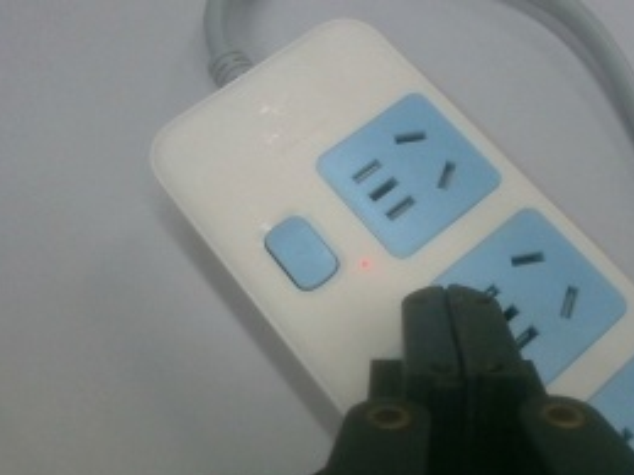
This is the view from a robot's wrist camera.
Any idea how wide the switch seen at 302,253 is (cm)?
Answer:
1.1
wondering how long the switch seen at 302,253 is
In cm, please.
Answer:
1.8
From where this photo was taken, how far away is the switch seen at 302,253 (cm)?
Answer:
12.4
